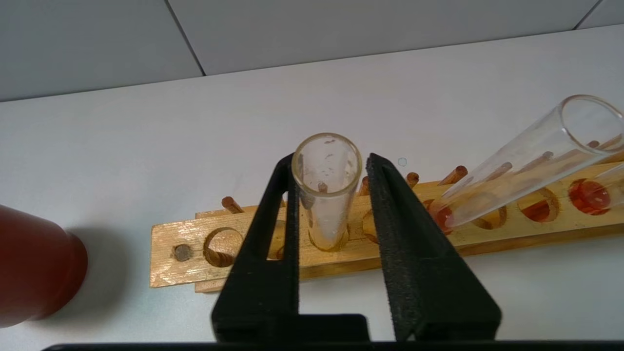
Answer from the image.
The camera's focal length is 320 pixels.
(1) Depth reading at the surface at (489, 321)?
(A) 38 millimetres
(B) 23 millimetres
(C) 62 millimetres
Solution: C
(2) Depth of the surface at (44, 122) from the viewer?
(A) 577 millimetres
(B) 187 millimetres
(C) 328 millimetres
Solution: C
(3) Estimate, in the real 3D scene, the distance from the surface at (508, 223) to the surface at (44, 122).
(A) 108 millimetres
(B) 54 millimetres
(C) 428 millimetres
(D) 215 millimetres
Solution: C
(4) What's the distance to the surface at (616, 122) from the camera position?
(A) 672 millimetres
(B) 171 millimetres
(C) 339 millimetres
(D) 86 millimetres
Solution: D
